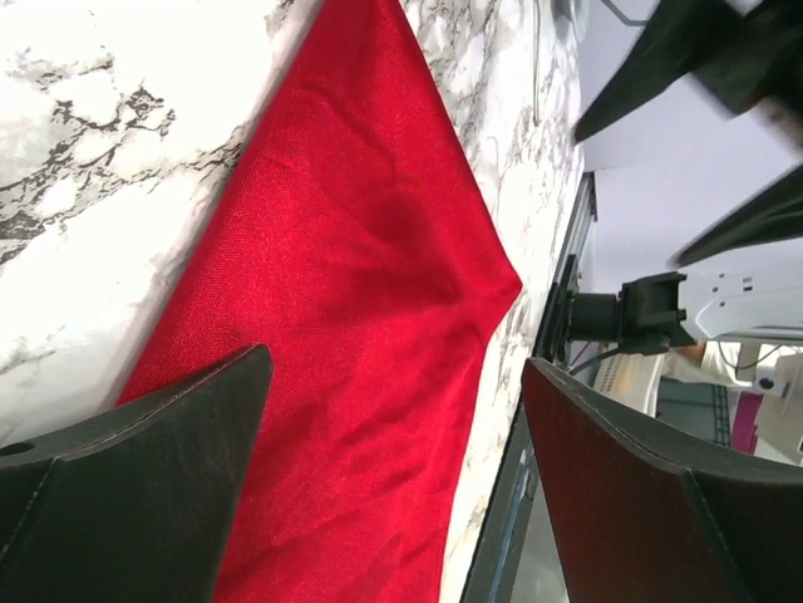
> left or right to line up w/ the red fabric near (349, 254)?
left
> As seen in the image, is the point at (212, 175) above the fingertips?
yep
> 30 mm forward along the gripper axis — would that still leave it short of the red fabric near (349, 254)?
yep
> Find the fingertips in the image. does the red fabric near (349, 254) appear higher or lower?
higher
